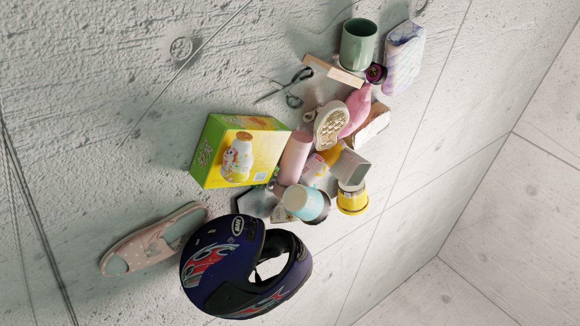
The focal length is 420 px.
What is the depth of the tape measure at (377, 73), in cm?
116.6
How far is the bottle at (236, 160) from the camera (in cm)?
85.6
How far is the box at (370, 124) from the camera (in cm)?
129.4
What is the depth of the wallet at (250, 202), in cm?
117.1
